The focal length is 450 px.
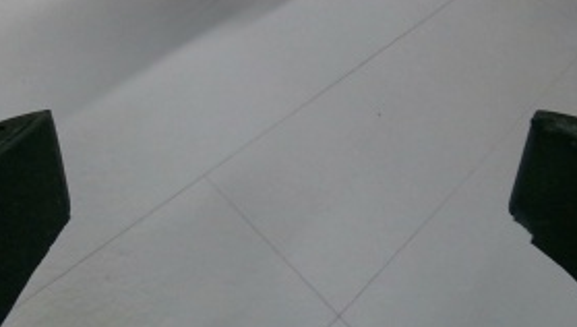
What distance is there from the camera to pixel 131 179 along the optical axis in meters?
0.22

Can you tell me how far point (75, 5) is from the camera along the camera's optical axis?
27.0cm

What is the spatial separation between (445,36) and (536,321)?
0.19m

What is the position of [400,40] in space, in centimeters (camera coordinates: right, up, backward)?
(7.4, 8.3, -30.7)

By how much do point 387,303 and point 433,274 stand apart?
2.9 centimetres

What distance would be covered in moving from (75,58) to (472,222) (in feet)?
0.77

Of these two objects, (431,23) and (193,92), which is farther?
(431,23)

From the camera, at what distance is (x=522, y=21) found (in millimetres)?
343

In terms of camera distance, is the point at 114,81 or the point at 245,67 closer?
the point at 114,81

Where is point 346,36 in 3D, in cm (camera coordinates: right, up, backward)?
(3.8, 8.4, -30.0)

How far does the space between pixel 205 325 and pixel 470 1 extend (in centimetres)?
30.1

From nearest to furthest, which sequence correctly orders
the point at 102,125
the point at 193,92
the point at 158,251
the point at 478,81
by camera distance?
the point at 158,251, the point at 102,125, the point at 193,92, the point at 478,81

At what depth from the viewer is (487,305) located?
21.7 cm

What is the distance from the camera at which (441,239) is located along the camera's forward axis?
0.760ft

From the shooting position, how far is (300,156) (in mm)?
243

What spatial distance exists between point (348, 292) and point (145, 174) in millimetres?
112

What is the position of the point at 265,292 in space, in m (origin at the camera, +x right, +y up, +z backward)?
(-0.010, -0.058, -0.199)

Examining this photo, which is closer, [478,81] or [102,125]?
[102,125]

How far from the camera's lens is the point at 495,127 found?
0.28 metres

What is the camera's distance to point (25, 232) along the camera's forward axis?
72mm

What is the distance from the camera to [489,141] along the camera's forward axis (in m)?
0.27

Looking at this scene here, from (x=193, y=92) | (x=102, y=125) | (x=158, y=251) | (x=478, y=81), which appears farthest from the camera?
(x=478, y=81)

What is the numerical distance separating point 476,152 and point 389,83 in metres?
0.07
